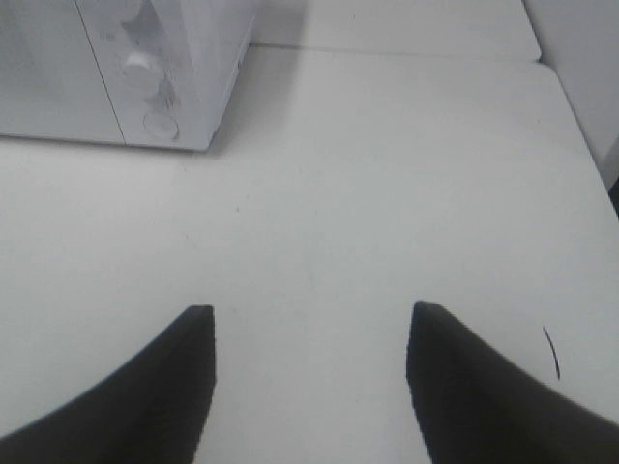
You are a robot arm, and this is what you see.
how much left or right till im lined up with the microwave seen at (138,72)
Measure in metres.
Around 0.146 metres left.
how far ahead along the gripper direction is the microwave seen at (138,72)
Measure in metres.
That'd be 0.356 metres.
